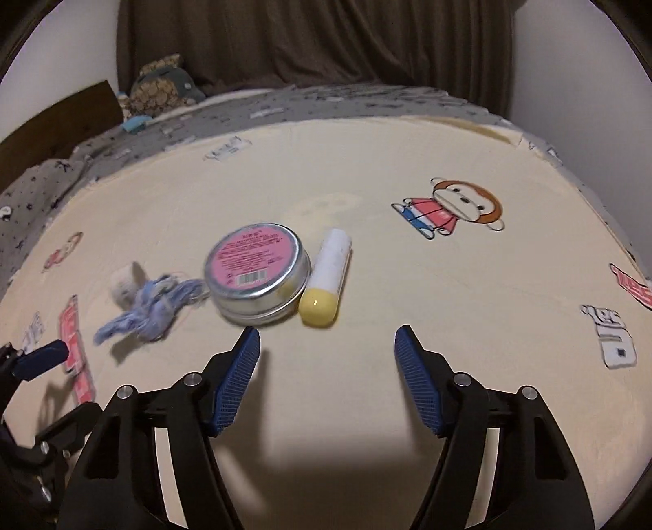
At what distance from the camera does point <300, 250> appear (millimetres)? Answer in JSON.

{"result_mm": 147}

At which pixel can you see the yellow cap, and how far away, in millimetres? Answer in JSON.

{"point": [318, 308], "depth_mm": 134}

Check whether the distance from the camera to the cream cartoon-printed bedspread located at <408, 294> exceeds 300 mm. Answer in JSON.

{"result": false}

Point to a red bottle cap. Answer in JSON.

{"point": null}

